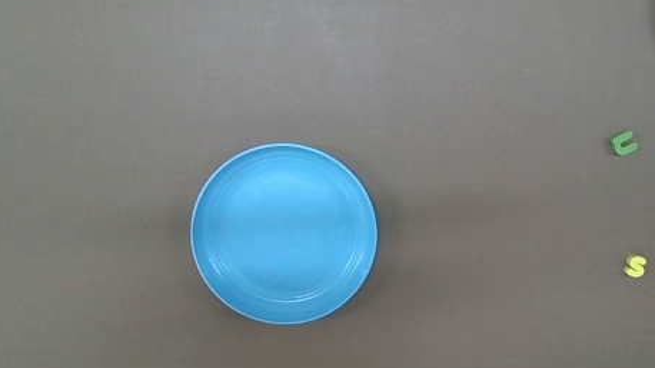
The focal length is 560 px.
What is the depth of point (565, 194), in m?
0.617
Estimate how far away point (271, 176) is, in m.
0.597
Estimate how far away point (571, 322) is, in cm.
64.3
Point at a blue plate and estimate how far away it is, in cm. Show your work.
Pixel: (285, 235)
Endpoints: (190, 234), (378, 234)
Apparent size = 378 − 190 = 188 px
Real size ≈ 20.0 cm
Distance from the camera = focal length × real size / apparent size = 560 × 20.0 / 188 = 59.6 cm
